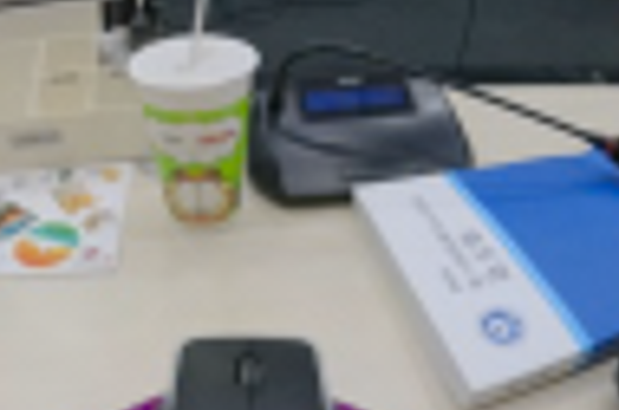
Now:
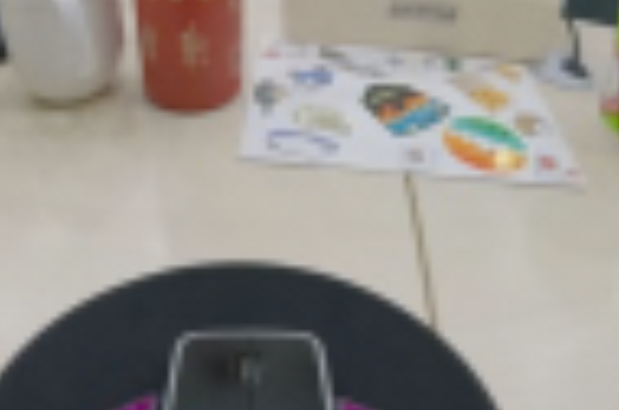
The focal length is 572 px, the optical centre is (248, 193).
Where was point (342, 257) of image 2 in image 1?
out of view
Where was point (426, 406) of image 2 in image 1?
out of view
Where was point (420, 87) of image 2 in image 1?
[23, 203]
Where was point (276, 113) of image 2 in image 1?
out of view
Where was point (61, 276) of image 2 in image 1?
out of view
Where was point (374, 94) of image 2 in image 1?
out of view
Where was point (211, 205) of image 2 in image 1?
out of view
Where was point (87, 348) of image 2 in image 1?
out of view
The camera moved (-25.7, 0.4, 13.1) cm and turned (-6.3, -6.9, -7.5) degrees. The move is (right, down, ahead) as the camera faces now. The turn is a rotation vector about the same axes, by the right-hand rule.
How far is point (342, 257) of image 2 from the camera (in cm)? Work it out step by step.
Match in image 1: out of view, so can't triangulate
Estimated depth ≈ 26.7 cm
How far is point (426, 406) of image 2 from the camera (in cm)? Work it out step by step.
Match in image 1: out of view, so can't triangulate
Estimated depth ≈ 20.4 cm
